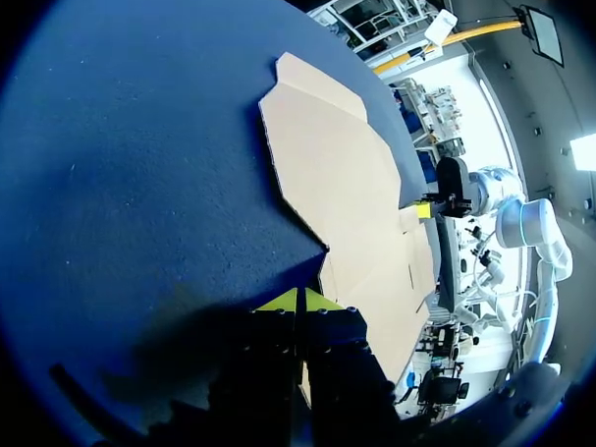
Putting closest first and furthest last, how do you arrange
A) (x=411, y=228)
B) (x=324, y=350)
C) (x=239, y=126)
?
(x=324, y=350), (x=239, y=126), (x=411, y=228)

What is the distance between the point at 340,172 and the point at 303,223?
69 millimetres

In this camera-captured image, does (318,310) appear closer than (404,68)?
Yes

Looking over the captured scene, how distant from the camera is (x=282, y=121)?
0.129 m

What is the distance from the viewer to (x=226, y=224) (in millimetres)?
95

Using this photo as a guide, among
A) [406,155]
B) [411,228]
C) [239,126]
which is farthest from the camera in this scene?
[406,155]

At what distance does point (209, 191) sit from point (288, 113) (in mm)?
86

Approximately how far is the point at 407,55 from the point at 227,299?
1110mm

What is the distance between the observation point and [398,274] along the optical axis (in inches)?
9.26

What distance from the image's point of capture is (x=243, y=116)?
11.3 cm

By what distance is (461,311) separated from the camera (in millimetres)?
1319

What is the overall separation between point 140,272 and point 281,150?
101mm

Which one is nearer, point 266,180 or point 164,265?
point 164,265

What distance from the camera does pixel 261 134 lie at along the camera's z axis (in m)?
0.121

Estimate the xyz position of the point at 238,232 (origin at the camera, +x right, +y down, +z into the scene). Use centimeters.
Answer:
(-2.9, 0.4, 9.9)

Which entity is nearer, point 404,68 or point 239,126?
point 239,126

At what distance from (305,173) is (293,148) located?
19 millimetres

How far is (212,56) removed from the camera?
0.100m

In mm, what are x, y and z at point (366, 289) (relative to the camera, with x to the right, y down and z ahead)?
(61, 60, 172)

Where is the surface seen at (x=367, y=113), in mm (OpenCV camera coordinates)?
(112, -177, 287)

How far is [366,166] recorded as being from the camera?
22.0 cm

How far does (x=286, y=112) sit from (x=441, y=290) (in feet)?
4.974

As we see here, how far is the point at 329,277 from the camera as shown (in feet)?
0.451
